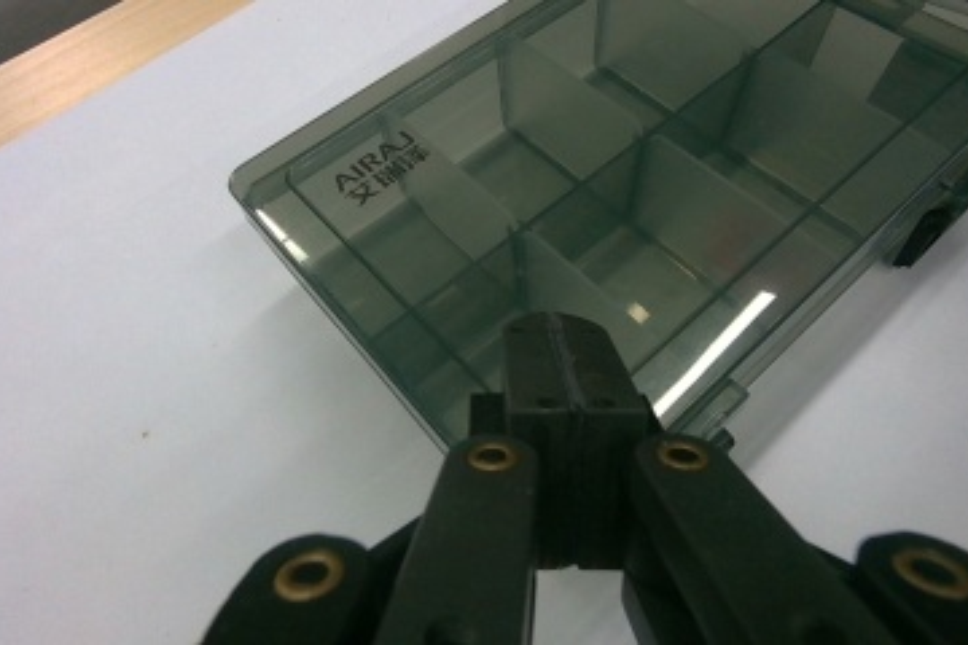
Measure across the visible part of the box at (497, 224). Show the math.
Real span ≈ 19.6 cm
Opposite edges: (254, 224), (950, 224)
Span in the image = 950 − 254 = 696 px
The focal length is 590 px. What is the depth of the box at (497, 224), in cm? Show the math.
Depth = focal length × real span / span in the image = 590 × 19.6 / 696 = 16.6 cm
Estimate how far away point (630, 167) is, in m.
0.170
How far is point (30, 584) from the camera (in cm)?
16.3
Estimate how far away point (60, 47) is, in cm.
30.9
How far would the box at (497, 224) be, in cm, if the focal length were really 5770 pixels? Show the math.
Depth = focal length × real span / span in the image = 5770 × 19.6 / 696 = 162.5 cm
